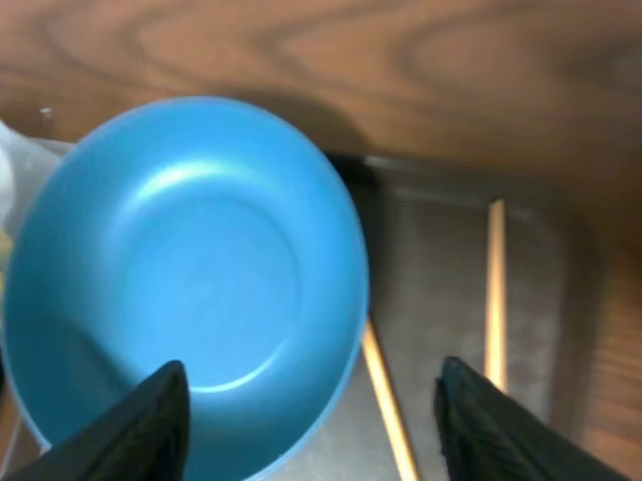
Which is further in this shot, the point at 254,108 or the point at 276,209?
the point at 276,209

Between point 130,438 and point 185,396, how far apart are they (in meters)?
0.025

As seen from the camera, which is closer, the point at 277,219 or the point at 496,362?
the point at 496,362

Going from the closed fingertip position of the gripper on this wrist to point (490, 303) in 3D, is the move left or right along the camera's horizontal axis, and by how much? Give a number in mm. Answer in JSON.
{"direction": "right", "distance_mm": 93}

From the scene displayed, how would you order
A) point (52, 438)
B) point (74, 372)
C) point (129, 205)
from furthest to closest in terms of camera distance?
1. point (129, 205)
2. point (74, 372)
3. point (52, 438)

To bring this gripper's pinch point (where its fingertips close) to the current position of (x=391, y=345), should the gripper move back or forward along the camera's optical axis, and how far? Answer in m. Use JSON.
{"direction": "forward", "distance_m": 0.144}

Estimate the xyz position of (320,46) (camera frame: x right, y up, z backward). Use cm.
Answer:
(-0.1, 12.9, -28.7)

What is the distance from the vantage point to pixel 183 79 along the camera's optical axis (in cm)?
30.2

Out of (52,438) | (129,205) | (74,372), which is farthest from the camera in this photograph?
(129,205)

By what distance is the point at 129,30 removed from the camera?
32.1cm

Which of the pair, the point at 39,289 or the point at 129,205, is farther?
the point at 129,205

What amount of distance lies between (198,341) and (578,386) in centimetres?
20.4

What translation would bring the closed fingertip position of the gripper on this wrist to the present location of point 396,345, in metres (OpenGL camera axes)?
(0.045, -0.023, -0.143)

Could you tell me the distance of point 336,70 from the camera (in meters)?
0.281

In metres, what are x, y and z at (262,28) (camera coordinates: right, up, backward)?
(-0.041, 0.147, -0.298)

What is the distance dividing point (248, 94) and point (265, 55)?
3.0cm

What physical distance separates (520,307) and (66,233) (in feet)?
0.861

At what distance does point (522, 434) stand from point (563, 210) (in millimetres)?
204

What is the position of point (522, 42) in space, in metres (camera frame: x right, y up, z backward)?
(0.120, 0.119, -0.262)

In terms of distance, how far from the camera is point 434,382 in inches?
9.07

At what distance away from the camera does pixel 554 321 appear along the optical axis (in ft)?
0.741

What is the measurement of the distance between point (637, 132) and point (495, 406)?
236mm

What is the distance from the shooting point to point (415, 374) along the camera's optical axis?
0.233m

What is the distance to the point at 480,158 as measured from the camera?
252 mm

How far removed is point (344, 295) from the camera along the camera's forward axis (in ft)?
0.723

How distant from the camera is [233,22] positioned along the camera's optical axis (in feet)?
0.999

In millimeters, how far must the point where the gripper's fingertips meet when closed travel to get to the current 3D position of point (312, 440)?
160
